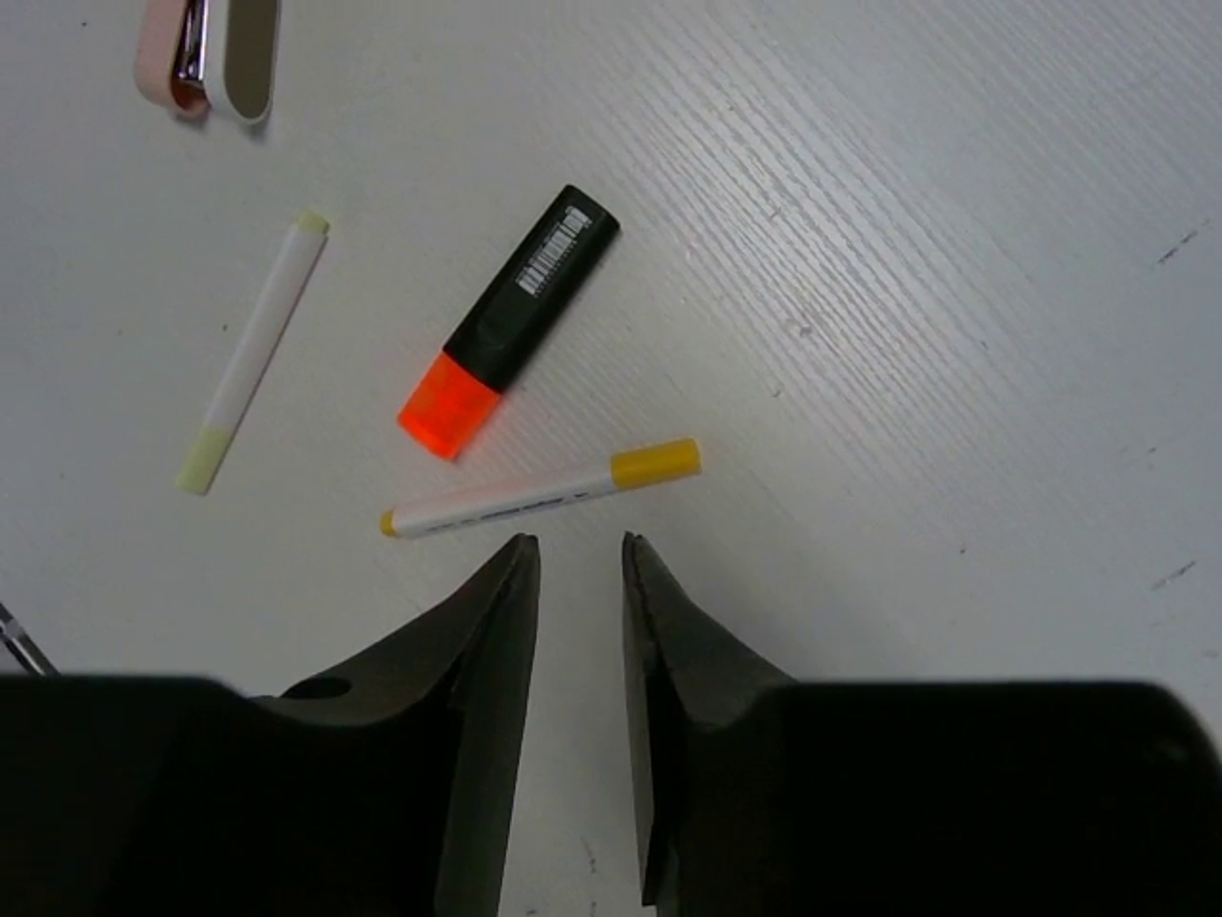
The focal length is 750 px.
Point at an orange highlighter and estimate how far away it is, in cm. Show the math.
Position in the image: (537, 285)
Edge pixels: (422, 442), (594, 203)
Apparent size = sqrt((594 - 422)^2 + (442 - 203)^2) = 294 px
True size: about 10.4 cm
Depth = focal length * true size / apparent size = 750 * 10.4 / 294 = 26.5 cm
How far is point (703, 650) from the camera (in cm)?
9.0
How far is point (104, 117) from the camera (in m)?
0.298
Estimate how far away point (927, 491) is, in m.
0.254
